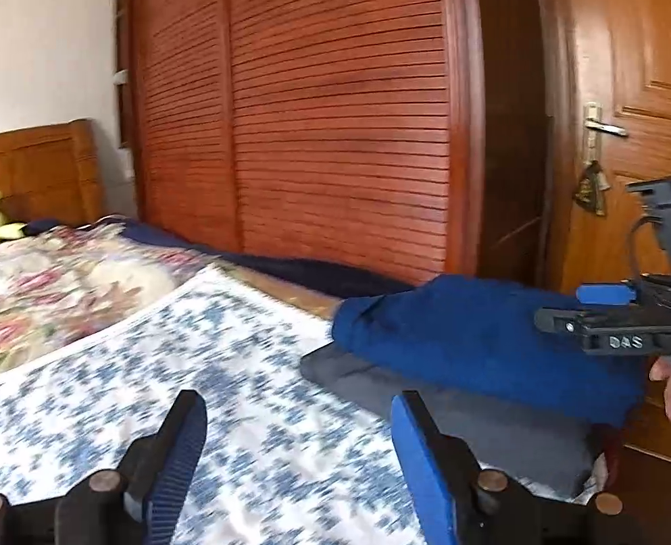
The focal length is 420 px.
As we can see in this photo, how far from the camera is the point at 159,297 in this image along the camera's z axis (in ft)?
2.752

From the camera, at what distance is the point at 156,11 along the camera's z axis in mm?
1259

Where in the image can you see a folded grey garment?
(467,431)

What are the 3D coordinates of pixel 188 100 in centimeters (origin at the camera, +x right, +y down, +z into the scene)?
(-47.5, -57.7, 123.6)

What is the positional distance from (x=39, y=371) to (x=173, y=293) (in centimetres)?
32.2

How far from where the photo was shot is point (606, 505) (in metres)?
0.068

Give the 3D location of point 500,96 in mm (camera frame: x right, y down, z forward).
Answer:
(315, -332, 692)

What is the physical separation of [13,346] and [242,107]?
83.4 centimetres

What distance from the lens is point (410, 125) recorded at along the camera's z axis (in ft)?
2.479

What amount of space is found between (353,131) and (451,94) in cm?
24.1

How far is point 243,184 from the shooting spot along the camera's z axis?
44.52 inches

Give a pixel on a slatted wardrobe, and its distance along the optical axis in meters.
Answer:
(319,73), 0.854 meters

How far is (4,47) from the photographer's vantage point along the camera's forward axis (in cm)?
124.0

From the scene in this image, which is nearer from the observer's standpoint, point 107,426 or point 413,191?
point 107,426

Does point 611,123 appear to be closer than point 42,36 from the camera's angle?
Yes

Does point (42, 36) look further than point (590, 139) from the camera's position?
Yes

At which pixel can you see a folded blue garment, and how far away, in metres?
(480, 336), 0.423 metres

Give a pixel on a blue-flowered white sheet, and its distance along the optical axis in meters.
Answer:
(260, 458), 0.446 meters

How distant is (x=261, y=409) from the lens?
53.4cm

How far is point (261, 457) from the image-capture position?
44.6cm

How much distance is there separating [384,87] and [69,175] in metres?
1.570
